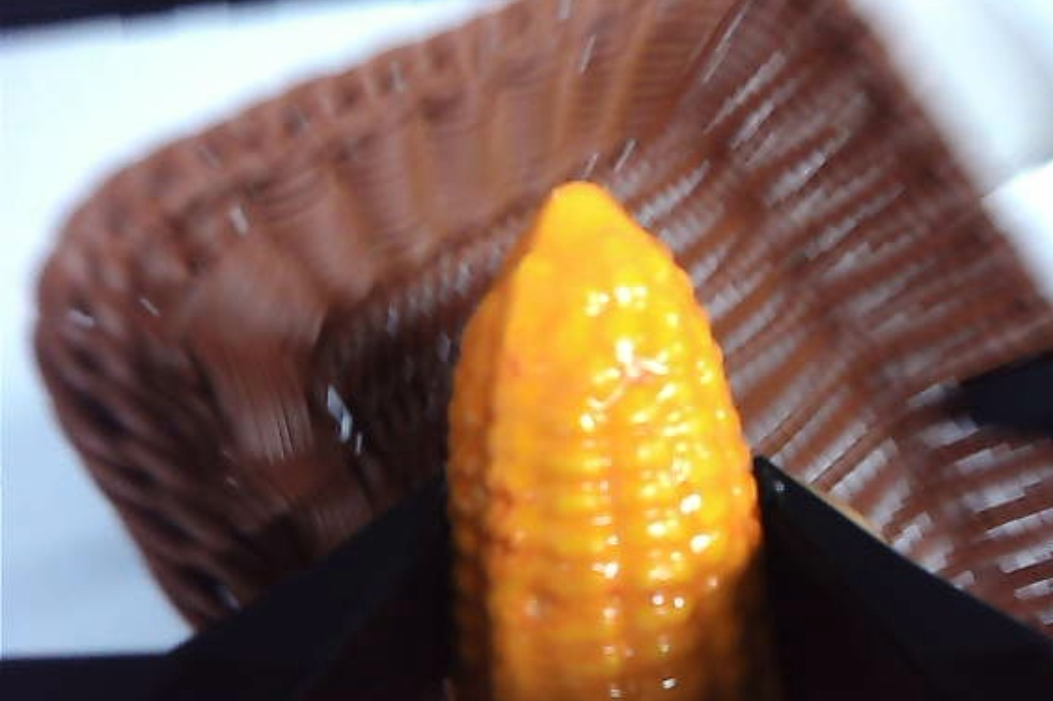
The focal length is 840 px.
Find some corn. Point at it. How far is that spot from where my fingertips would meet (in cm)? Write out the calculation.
Where the fingertips would meet: pixel (610, 489), depth: about 13.3 cm
Corn: pixel (615, 632), depth: about 9.8 cm
Ahead = object depth - fingertip depth = 9.8 - 13.3 = -3.5 cm
Right of the fingertips: about 0.1 cm
Down from the fingertips: about 1.0 cm
Total distance = sqrt(ahead^2 + right^2 + down^2) = sqrt((-3.5)^2 + 0.1^2 + 1.0^2) = 3.6 cm
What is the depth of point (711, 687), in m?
0.101
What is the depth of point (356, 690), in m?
0.086
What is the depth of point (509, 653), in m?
0.099
